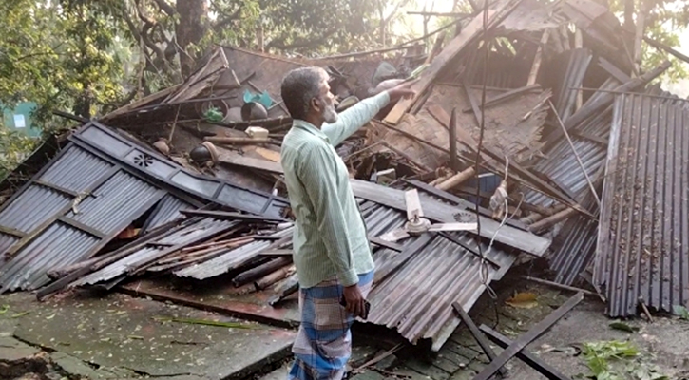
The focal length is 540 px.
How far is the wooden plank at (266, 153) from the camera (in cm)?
797.3
